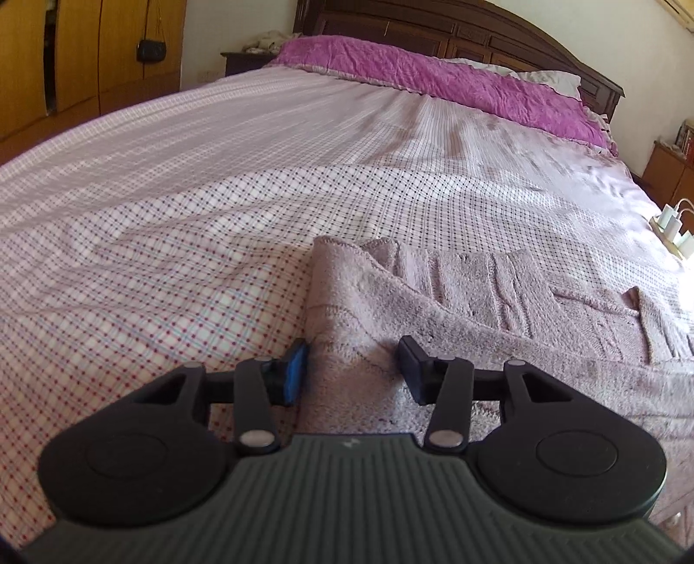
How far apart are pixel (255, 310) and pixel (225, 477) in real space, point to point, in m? About 0.121 m apart.
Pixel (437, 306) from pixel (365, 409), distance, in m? They're about 0.085 m apart.
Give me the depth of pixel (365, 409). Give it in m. It's roughly 0.117 m from the lens.
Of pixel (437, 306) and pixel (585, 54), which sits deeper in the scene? The more distant is pixel (585, 54).
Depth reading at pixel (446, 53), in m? 1.483 m or so.
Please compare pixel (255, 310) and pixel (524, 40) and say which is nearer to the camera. Going with pixel (255, 310).
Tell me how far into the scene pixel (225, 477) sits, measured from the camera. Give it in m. The depth is 0.048 m.
